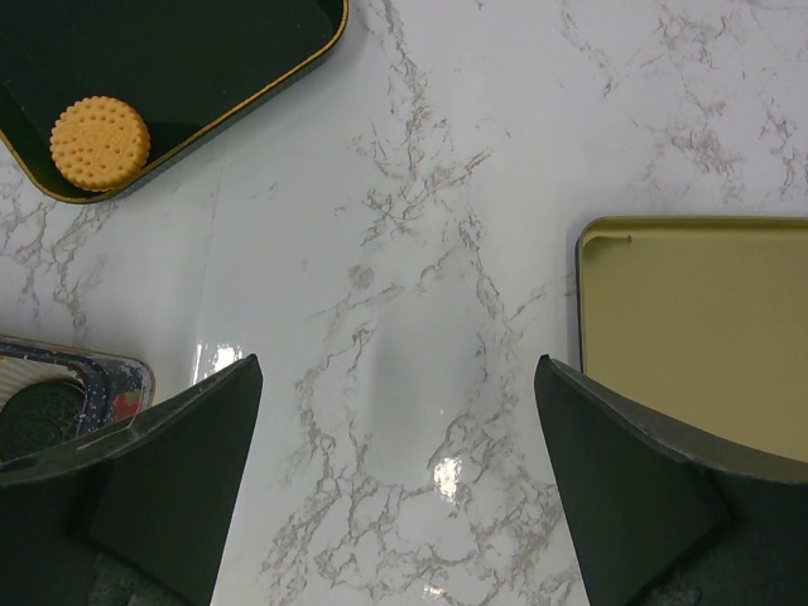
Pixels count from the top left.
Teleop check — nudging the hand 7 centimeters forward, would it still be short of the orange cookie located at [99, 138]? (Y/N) Y
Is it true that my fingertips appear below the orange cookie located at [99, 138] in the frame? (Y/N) Y
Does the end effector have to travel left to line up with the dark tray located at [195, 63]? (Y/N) Y
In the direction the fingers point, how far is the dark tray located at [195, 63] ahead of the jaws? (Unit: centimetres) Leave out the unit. 19.0
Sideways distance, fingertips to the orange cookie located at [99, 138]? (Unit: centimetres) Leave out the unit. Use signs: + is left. +14.9
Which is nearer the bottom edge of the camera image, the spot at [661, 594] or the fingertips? the spot at [661, 594]
